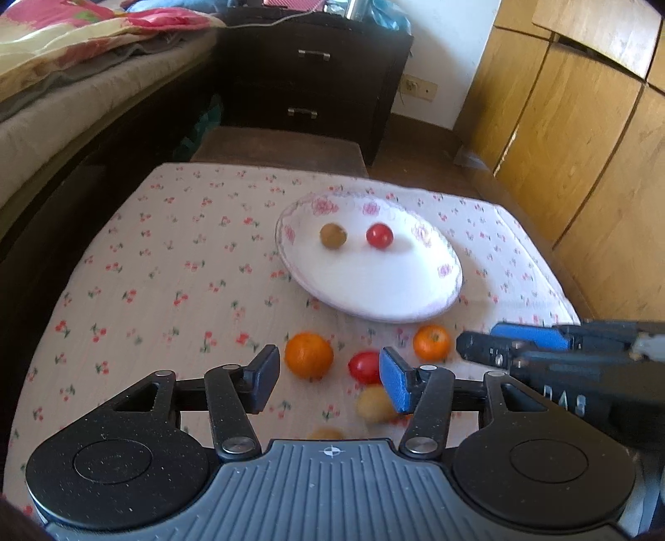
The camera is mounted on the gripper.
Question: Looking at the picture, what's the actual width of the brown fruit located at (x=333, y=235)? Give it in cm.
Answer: 2.8 cm

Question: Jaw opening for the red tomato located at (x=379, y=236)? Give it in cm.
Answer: 2.8 cm

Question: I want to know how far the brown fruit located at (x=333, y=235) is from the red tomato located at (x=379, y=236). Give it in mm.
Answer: 49 mm

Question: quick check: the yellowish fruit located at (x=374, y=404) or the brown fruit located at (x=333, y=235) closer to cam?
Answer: The yellowish fruit

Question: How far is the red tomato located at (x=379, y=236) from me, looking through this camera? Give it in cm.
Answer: 32.0 cm

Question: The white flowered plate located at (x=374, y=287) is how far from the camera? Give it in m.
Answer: 0.293 m

